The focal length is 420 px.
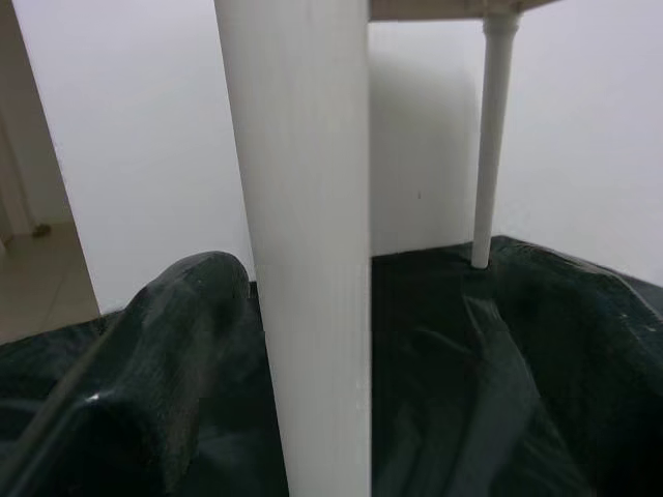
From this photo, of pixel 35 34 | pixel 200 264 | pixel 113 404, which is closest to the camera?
pixel 113 404

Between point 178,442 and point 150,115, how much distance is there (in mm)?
470

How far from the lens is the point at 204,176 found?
0.509m

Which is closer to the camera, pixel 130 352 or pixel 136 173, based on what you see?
pixel 130 352

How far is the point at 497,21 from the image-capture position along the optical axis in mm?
377

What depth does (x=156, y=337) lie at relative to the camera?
6.3 cm

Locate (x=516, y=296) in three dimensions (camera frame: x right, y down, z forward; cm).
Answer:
(3.8, 1.1, 8.9)

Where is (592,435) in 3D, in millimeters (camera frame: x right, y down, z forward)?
(40, 30, 65)

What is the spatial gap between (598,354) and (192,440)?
2.73 inches

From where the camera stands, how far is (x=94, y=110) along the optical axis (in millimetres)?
444

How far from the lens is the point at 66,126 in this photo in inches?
17.27

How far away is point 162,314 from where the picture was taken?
0.218ft

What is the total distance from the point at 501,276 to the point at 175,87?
0.463 meters

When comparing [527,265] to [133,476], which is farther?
[527,265]

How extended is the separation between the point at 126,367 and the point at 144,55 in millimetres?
478

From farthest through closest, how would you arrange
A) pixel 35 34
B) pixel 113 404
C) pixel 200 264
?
pixel 35 34 → pixel 200 264 → pixel 113 404

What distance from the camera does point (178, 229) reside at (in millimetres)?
512

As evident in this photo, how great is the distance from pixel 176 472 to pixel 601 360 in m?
0.069

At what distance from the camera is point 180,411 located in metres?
0.067

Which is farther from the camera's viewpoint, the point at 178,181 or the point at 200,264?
the point at 178,181

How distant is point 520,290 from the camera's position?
0.285 ft

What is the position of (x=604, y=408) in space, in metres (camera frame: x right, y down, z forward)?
(0.040, 0.024, 0.062)

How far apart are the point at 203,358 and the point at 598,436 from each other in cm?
6.5
